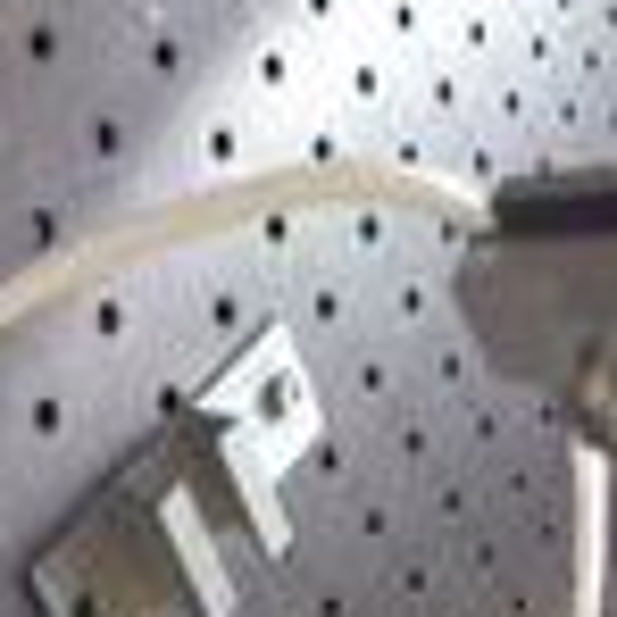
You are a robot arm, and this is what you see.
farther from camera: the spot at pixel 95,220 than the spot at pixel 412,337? No
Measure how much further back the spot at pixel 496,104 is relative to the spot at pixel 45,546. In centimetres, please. 9.3 cm
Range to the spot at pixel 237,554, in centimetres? 23.8 cm
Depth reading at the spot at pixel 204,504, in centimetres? 22.8 cm
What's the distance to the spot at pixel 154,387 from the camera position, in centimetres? 22.2 cm
